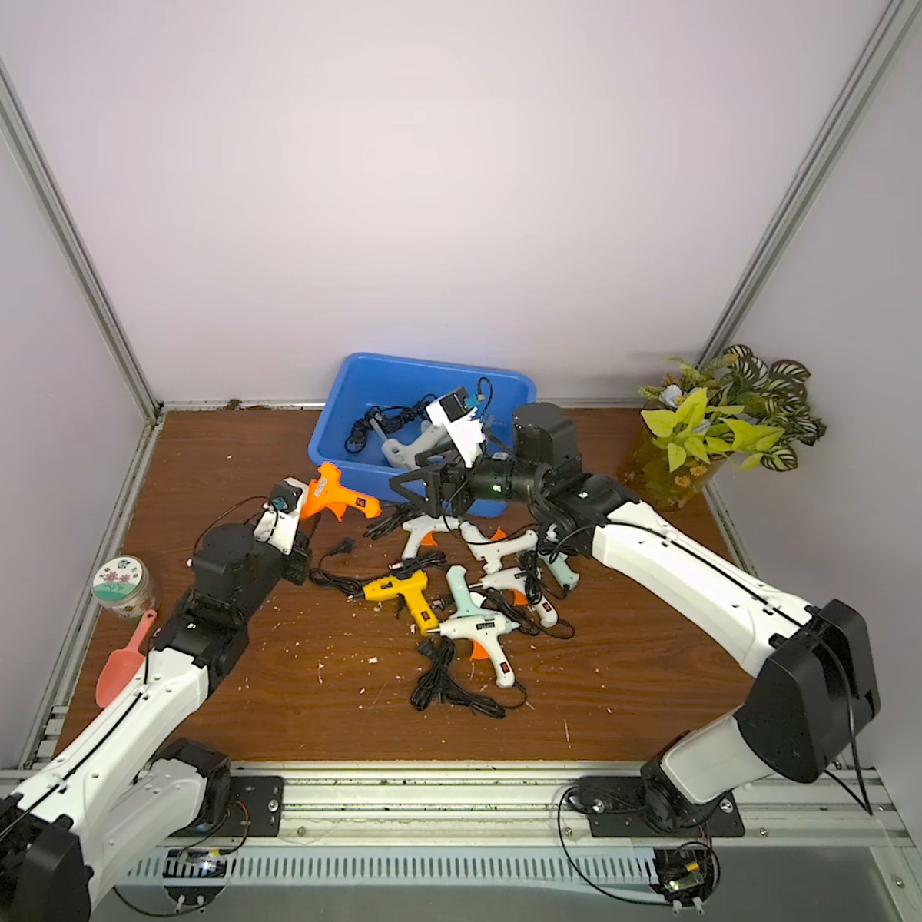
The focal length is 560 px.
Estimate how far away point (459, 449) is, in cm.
67.9
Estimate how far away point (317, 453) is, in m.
1.002
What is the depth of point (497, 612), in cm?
90.1
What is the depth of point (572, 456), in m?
0.611
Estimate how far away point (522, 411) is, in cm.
62.9
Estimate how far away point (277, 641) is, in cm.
90.3
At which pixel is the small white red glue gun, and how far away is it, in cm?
(514, 581), 94.1 cm
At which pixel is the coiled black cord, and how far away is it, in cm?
(439, 650), 87.0 cm
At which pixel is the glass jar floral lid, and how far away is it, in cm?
(123, 584), 88.1 cm
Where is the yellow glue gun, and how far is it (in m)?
(412, 585), 0.942 m
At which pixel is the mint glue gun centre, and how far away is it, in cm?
(465, 605), 91.3 cm
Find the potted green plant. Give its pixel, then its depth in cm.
(708, 416), 95.5 cm
